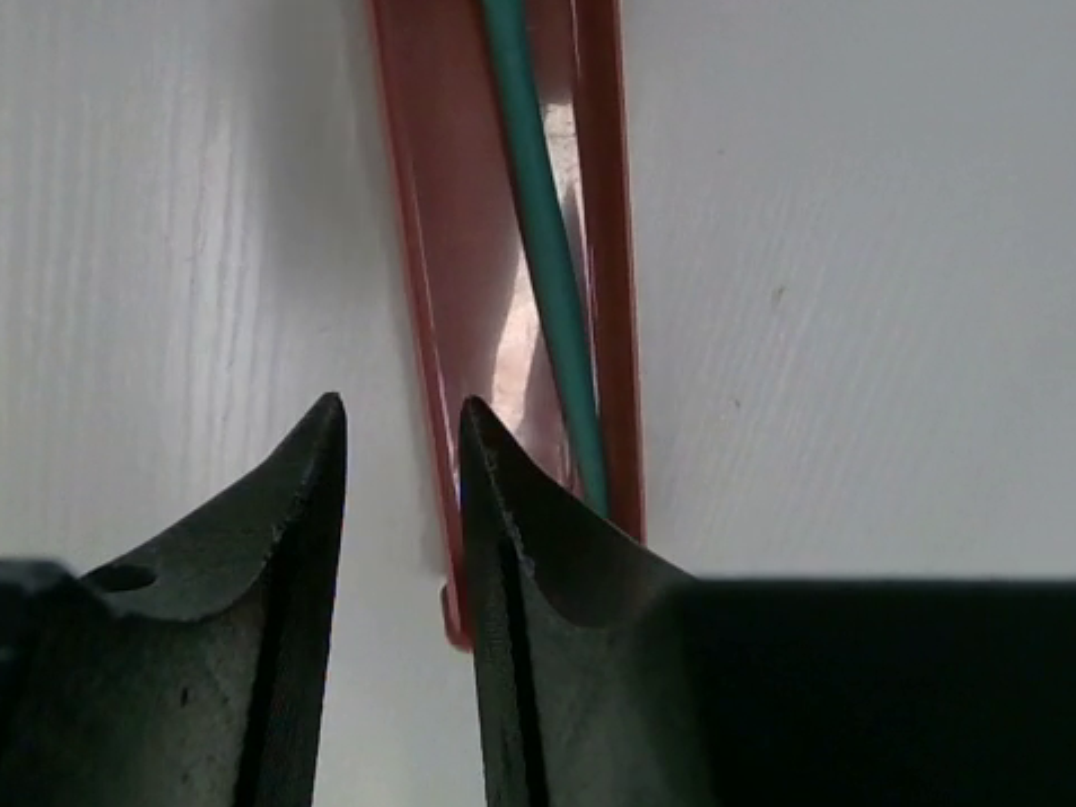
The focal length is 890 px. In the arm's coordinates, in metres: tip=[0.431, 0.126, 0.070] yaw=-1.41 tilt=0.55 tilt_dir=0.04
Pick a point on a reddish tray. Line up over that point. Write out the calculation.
Reddish tray: pixel (470, 296)
Going straight down, the gripper lands at: (386, 303)
Offset right in the picture ≈ 0.019 m
Offset up in the picture ≈ 0.002 m
Picture right, in the arm's axes = (cos(yaw), sin(yaw)) = (cos(-1.41), sin(-1.41)) = (0.160, -0.987)
Picture up, in the arm's axes = (-sin(yaw), cos(yaw)) = (0.987, 0.160)
Move = offset right × picture right + offset up × picture up = 0.019 × (0.160, -0.987) + 0.002 × (0.987, 0.160) = (0.005, -0.018) m
Target = tip + move = (0.431, 0.126) + (0.005, -0.018) = (0.436, 0.108) m
Distance to move = √(0.005² + (-0.018)²) = 0.019 m
Lined up already (within 0.02 m)? 0.019 < 0.02, so yes
